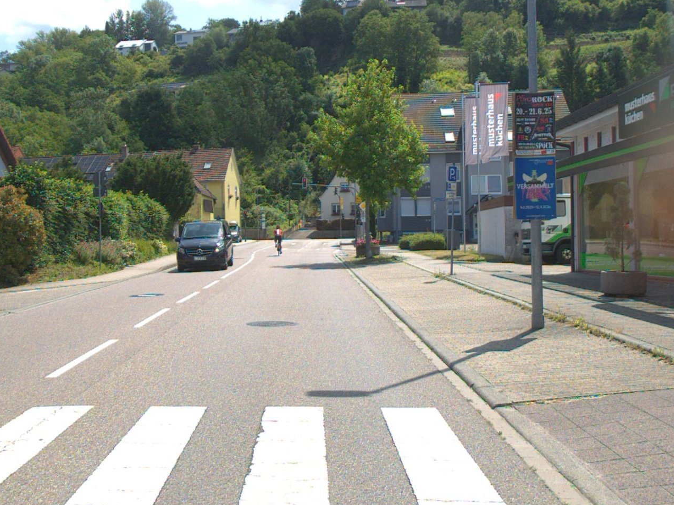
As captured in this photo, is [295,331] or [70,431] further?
[295,331]

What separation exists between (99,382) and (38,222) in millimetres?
19274

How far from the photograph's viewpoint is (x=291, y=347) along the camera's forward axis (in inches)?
436

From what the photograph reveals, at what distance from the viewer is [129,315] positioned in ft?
49.9

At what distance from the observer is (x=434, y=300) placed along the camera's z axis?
58.0 ft

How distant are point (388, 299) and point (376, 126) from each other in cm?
1877

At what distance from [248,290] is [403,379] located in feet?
41.3

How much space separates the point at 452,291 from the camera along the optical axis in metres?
19.3

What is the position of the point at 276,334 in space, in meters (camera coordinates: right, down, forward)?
(-0.89, 1.15, 12.54)

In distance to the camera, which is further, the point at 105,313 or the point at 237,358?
the point at 105,313

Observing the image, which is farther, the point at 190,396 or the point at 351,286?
the point at 351,286

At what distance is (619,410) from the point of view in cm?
699

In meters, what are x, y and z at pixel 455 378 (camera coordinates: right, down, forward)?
(1.23, 1.26, 9.04)

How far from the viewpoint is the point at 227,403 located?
24.7ft

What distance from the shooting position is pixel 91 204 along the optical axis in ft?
113

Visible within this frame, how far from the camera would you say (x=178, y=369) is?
9.22 metres

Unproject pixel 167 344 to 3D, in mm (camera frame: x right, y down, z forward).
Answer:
(-2207, 1143, 11110)

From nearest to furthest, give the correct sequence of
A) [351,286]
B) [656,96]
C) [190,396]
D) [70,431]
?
[70,431]
[190,396]
[656,96]
[351,286]

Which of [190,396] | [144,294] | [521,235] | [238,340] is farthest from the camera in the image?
[521,235]

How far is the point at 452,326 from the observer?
13.2 metres

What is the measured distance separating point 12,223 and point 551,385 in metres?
21.2

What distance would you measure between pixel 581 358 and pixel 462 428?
10.9 feet

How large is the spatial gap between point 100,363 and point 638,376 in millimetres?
5776
